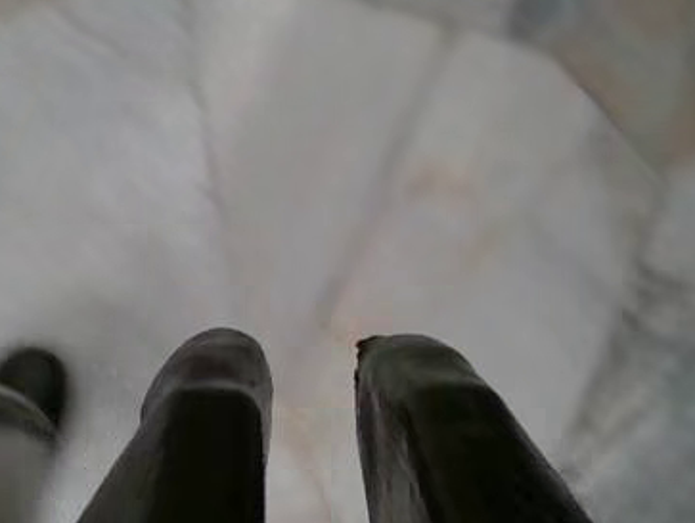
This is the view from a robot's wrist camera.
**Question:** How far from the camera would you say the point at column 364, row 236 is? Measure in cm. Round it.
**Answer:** 64 cm

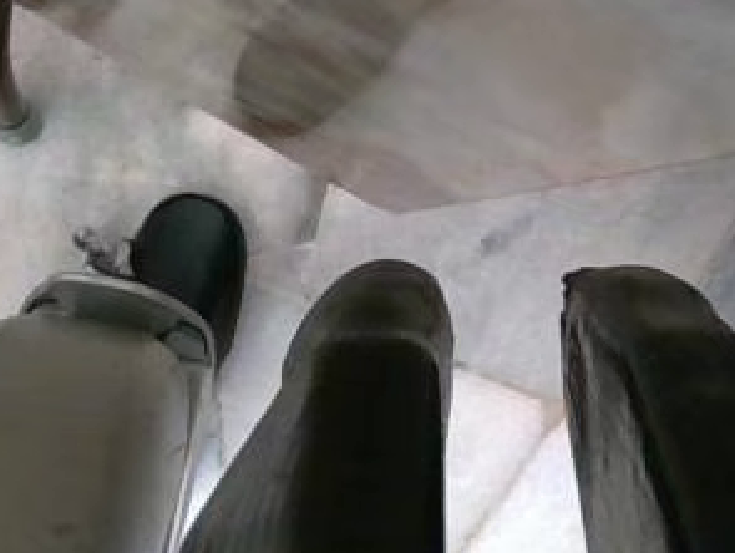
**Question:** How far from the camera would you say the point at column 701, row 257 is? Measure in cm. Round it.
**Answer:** 63 cm

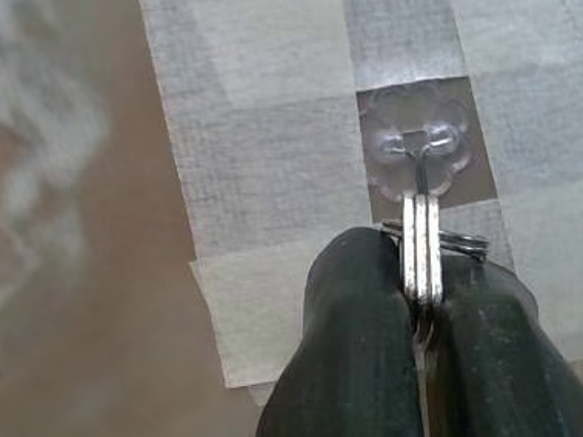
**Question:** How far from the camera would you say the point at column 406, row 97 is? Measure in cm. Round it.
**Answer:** 12 cm

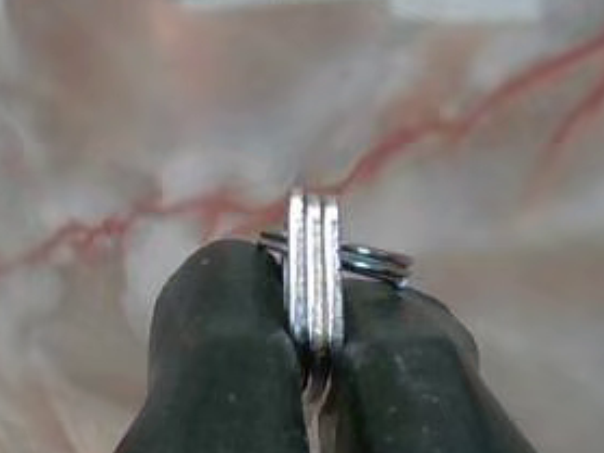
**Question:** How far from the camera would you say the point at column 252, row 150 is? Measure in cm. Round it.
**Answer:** 25 cm

